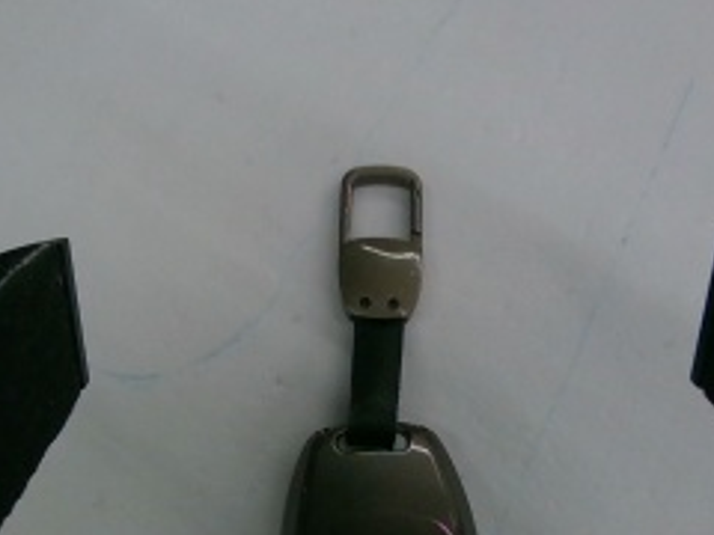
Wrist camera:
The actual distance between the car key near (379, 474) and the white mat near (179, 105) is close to 0.12 m.
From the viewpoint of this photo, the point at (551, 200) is 0.17 m away.
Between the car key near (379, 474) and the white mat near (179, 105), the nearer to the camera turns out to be the car key.
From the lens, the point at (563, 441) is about 0.15 m away.
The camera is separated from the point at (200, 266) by 0.17 m.
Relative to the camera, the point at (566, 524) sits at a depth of 0.15 m.
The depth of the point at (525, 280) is 0.17 m.
